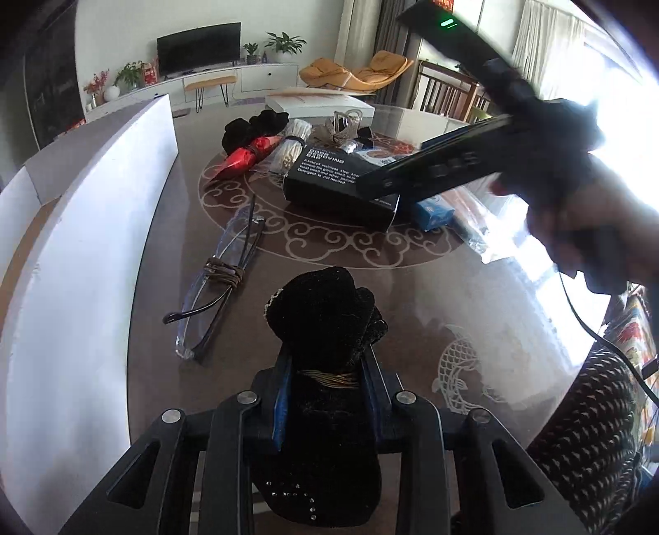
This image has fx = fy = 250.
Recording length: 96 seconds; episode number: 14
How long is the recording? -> The recording is 96 seconds long.
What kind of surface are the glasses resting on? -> A shiny, brownish patterned tabletop
how far is it the spot at pixel [317, 340] to the black velvet pouch at [325, 313]
Tell me briefly. -> Estimated: 12mm.
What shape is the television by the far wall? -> A flat, wide rectangle
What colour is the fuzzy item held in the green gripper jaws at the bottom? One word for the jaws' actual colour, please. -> Black
